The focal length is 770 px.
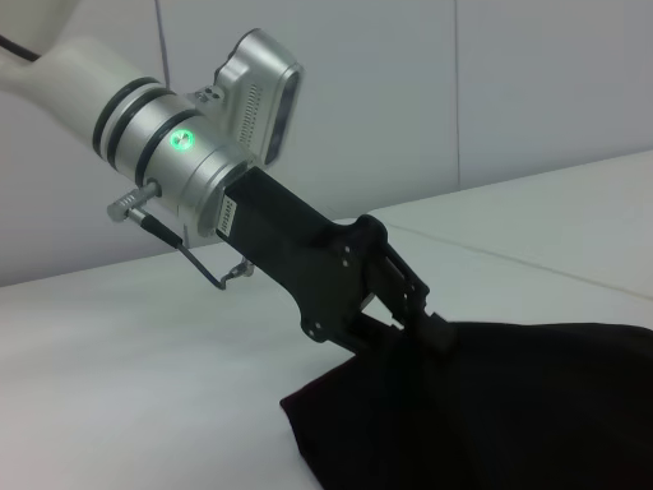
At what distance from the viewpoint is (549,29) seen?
1057 mm

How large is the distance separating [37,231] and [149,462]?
45.6 centimetres

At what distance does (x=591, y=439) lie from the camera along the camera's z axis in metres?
0.395

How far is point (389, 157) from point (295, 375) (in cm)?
53.9

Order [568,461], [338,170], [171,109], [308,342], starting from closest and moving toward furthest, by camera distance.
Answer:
[568,461]
[171,109]
[308,342]
[338,170]

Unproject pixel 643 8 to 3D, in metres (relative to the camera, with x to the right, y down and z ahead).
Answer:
(0.453, -0.339, 1.124)

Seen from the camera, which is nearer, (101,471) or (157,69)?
(101,471)

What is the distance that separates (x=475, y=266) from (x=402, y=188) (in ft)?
1.056

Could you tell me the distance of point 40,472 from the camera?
16.00 inches

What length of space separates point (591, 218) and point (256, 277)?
37.5 centimetres

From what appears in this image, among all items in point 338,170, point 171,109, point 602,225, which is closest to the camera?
point 171,109

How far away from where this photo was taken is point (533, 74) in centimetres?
106.5

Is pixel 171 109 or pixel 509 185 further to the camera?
pixel 509 185

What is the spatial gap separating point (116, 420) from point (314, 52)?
0.566 meters

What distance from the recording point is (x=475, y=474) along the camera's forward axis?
0.373 meters

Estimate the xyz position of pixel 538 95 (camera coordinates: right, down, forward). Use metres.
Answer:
(0.294, -0.208, 1.080)

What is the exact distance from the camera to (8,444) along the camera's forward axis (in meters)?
0.439

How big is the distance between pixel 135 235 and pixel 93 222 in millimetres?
48

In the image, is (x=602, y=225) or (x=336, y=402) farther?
(x=602, y=225)

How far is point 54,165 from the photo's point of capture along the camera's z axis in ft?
2.589

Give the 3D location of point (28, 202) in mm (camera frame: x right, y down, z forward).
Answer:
(-304, -44, 784)

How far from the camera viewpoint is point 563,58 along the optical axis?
1.082 meters

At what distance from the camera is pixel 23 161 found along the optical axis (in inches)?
30.45
